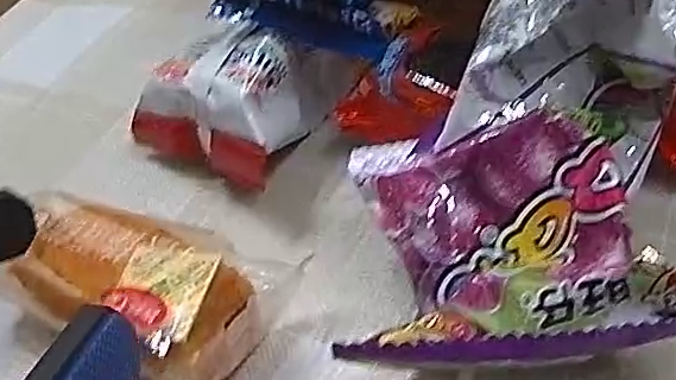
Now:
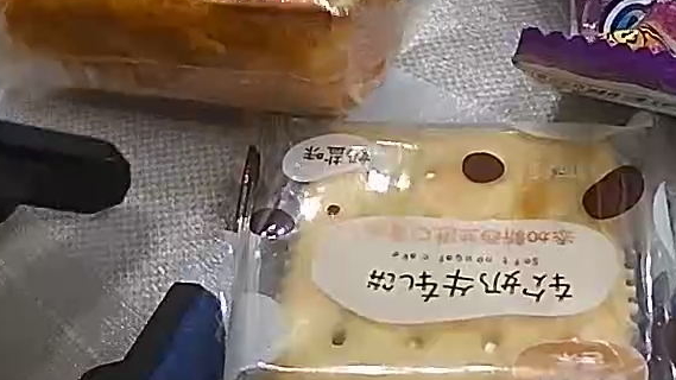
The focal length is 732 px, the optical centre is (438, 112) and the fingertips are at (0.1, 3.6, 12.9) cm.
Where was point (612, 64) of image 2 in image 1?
[411, 352]
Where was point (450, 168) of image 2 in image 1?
out of view
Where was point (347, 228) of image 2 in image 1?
out of view
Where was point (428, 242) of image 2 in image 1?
out of view
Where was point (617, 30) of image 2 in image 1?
[436, 306]
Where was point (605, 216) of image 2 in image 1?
out of view
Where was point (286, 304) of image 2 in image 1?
out of view
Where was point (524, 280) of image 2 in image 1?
out of view
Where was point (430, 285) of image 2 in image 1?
out of view
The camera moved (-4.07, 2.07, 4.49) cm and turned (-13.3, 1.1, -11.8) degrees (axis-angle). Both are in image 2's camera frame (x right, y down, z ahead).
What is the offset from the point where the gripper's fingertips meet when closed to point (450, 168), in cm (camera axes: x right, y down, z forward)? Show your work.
Same point in image 1: out of view, so can't triangulate
Estimated depth ≈ 13.0 cm
Right of the camera = (x - centre x) * depth / focal length = (450 - 438) * 13.0 / 732 = 0.2 cm
Down from the camera = (y - centre y) * depth / focal length = (168 - 112) * 13.0 / 732 = 1.0 cm
From the fingertips = (right, down, depth) - fingertips = (0.2, 1.0, 13.0) - (0.1, 3.6, 12.9) = (0.1, -2.6, 0.1) cm
Between the fingers? no
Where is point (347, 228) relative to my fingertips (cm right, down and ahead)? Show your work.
Same point in image 1: out of view, so can't triangulate
Estimated depth ≈ 12.2 cm
Right of the camera = (x - centre x) * depth / focal length = (347 - 438) * 12.2 / 732 = -1.5 cm
Down from the camera = (y - centre y) * depth / focal length = (228 - 112) * 12.2 / 732 = 1.9 cm
From the fingertips = (right, down, depth) - fingertips = (-1.5, 1.9, 12.2) - (0.1, 3.6, 12.9) = (-1.6, -1.7, -0.7) cm
Between the fingers? no
